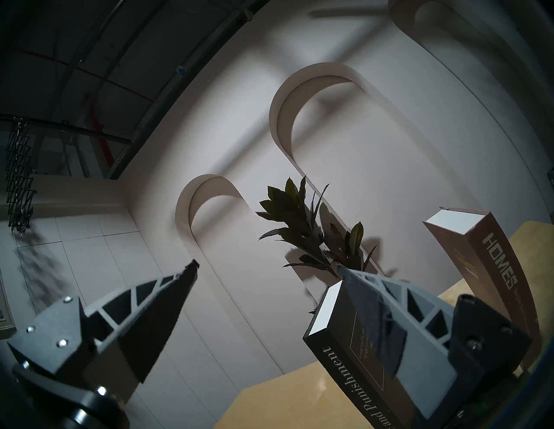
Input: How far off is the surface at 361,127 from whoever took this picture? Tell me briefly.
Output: Approximately 1.56 meters.
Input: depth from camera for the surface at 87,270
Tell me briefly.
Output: Around 1.47 meters.
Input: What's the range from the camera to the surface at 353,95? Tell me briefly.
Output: Around 1.57 meters.
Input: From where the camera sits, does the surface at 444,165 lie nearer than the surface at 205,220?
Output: Yes
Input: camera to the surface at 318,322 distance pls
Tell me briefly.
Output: Depth: 0.27 meters.
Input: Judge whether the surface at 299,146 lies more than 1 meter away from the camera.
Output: Yes
